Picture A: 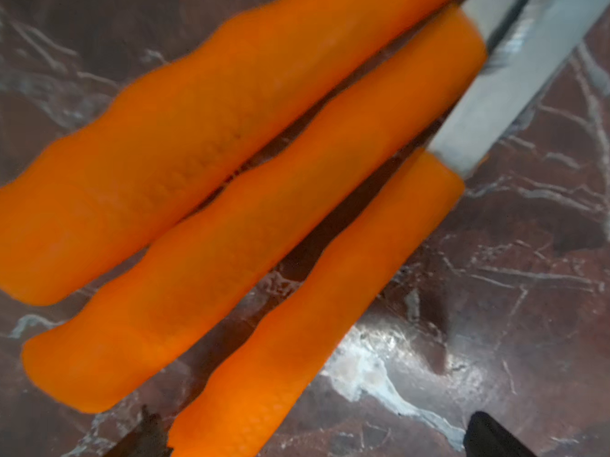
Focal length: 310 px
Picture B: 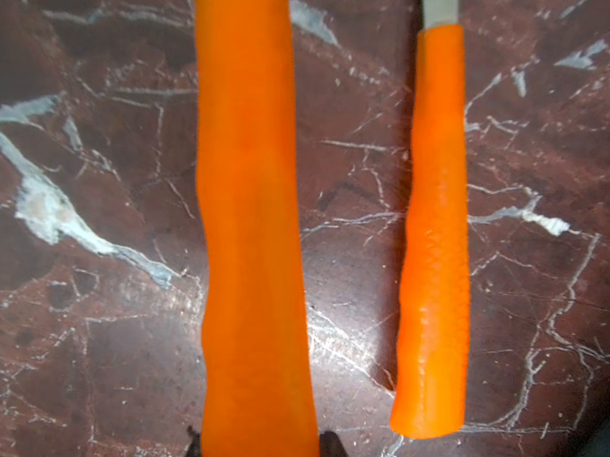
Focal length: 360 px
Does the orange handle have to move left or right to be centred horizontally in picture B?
Left.
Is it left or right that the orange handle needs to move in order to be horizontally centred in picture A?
Right.
